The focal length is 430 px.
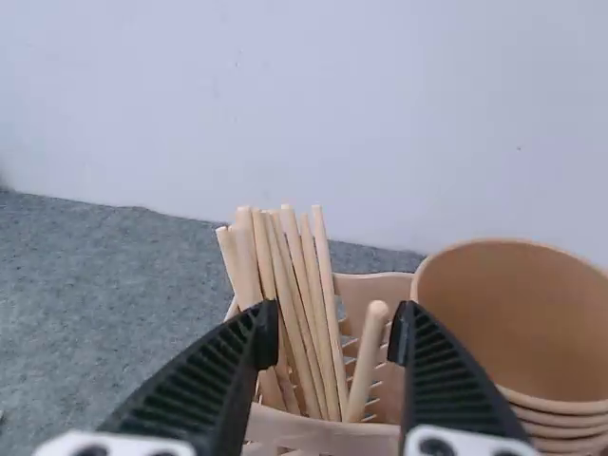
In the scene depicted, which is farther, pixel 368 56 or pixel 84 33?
pixel 84 33

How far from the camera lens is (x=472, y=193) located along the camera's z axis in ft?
1.322

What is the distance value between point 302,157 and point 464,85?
16.0 centimetres

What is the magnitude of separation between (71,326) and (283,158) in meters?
0.243

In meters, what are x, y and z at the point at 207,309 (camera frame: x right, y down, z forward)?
(-0.096, 0.073, 0.388)

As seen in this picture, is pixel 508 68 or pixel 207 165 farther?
pixel 207 165

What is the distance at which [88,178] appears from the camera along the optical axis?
511 mm

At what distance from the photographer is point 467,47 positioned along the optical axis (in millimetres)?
336

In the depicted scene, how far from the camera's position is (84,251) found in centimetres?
44.8

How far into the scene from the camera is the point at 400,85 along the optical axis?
36.5 cm

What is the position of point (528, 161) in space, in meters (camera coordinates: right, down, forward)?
(0.187, -0.059, 0.374)

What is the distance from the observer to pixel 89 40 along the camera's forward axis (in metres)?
0.412

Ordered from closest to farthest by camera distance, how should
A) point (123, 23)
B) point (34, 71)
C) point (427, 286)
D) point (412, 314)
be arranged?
1. point (412, 314)
2. point (427, 286)
3. point (123, 23)
4. point (34, 71)

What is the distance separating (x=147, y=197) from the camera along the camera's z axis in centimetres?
50.6

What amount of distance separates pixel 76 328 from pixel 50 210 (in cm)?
20.9

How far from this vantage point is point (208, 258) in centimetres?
44.3

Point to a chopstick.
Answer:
(366, 365)
